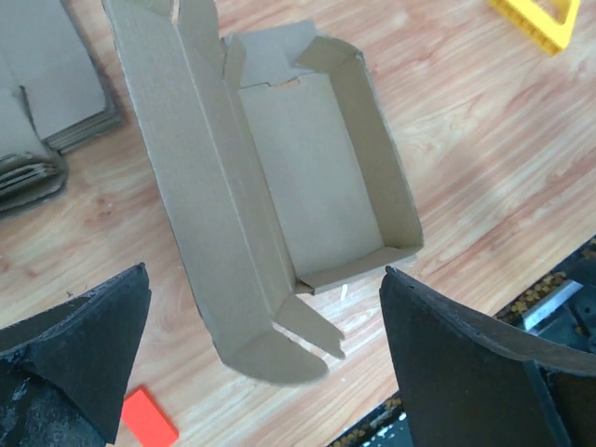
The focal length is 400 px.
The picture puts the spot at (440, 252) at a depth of 39 cm.
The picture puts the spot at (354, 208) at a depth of 38 cm.
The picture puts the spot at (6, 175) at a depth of 24 cm.
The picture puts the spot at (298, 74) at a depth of 37 cm.
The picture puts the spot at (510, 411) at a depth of 7 cm.
